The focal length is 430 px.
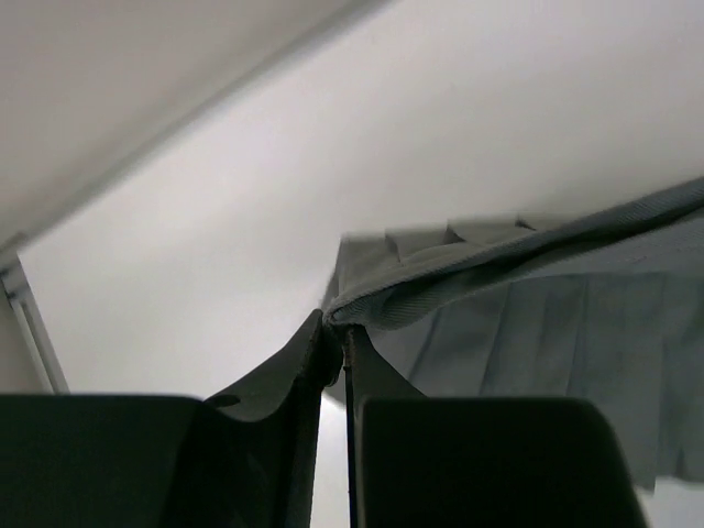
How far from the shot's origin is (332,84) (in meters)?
0.400

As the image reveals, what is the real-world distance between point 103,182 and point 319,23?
273 millimetres

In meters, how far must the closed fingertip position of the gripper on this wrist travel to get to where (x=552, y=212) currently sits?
0.269

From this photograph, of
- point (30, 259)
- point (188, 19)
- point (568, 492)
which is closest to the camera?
point (568, 492)

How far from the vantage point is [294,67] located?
41.0 cm

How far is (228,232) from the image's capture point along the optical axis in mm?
410

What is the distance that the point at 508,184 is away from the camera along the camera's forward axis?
359 millimetres

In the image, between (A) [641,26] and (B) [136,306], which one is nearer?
(A) [641,26]

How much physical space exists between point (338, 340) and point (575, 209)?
0.288 metres

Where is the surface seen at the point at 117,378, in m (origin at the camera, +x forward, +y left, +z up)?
(0.424, 0.233, -0.110)

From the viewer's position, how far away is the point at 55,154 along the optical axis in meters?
0.405

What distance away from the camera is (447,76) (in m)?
0.377

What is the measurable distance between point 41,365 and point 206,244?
23.8 centimetres

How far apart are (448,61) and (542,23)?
0.272 feet

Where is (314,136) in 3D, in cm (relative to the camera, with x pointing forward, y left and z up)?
(40.0, 3.5, 12.1)

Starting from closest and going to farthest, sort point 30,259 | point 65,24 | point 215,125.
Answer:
point 65,24, point 215,125, point 30,259

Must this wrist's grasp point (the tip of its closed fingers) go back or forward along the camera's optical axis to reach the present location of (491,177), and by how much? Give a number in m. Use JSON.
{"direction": "forward", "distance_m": 0.213}

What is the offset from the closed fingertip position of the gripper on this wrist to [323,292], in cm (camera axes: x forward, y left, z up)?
(23.6, 1.9, -0.5)

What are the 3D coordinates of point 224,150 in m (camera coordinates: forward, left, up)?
(0.418, 0.123, 0.115)

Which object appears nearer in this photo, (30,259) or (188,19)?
(188,19)

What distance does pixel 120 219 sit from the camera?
43.8cm

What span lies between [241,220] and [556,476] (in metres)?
0.401

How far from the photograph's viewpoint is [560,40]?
1.179ft

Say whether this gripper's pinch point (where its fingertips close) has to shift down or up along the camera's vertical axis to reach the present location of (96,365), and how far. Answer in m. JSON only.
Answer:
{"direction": "down", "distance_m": 0.081}

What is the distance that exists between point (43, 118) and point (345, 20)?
28.0 cm

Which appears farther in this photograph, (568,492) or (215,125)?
(215,125)

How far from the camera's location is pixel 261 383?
0.085 meters
